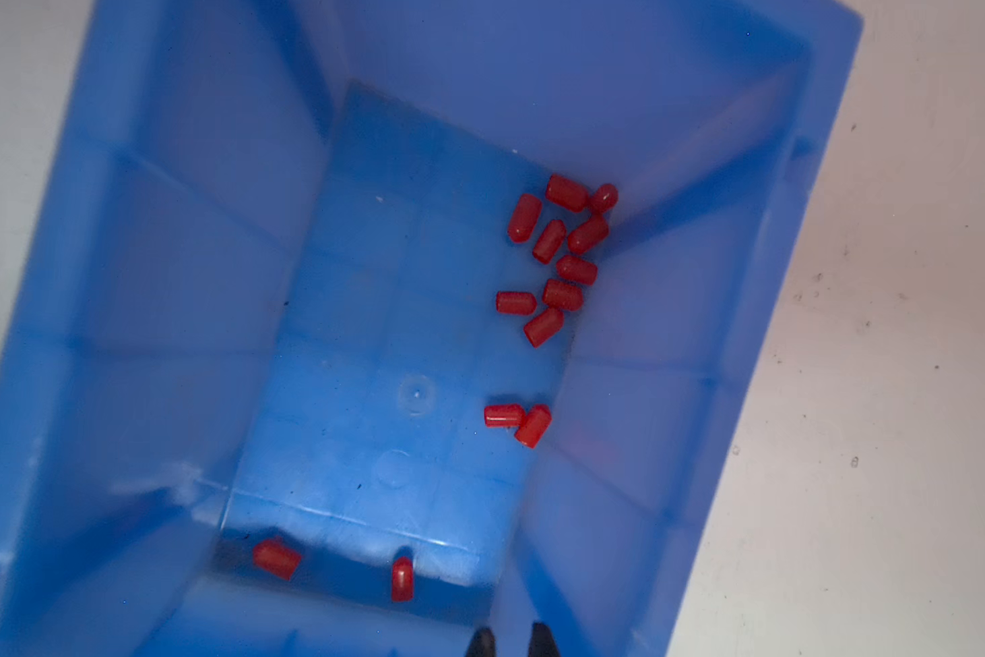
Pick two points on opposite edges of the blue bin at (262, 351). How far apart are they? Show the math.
Real span ~ 15.7 cm
Edges: (24, 280), (720, 469)
Apparent span = sqrt((720 - 24)**2 + (469 - 280)**2) = 721 px
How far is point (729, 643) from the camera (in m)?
0.256
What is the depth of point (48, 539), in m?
0.098
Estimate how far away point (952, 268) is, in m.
0.266
